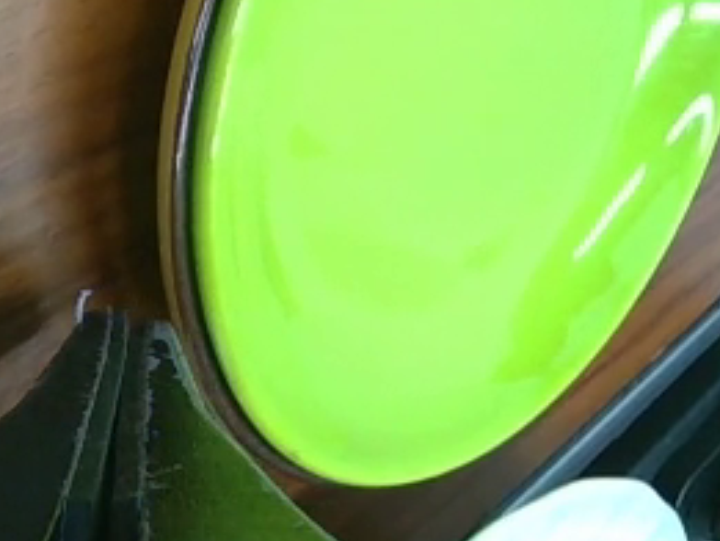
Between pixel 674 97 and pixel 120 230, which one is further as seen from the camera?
pixel 674 97

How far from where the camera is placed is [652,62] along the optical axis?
0.818 feet

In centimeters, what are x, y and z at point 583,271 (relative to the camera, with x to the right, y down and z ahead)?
(4.9, 0.0, 25.3)

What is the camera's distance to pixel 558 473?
1.053ft

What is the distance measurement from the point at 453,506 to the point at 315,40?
148 mm

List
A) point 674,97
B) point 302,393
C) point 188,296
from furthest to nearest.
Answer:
point 674,97, point 302,393, point 188,296

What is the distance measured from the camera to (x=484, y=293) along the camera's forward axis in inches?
9.22

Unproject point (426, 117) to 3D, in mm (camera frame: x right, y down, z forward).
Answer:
(12, -28, 200)

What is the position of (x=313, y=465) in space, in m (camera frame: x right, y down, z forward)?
(-0.008, 0.032, 0.183)

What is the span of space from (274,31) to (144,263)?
0.136ft

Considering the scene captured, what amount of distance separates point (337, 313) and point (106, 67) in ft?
0.23

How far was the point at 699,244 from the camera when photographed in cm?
34.7

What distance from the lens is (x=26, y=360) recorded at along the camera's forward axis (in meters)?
0.15

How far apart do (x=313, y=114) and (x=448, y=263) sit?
56mm

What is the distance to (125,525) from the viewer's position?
80 millimetres

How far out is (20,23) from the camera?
0.13 metres

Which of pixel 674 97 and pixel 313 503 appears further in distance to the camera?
pixel 674 97

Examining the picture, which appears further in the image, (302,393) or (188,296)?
(302,393)

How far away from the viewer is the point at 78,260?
0.512 ft

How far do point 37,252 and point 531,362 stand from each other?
125mm

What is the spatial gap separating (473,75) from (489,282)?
4.9 centimetres

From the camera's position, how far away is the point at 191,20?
0.14 m

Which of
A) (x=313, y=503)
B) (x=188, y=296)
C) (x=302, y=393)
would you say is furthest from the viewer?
(x=313, y=503)
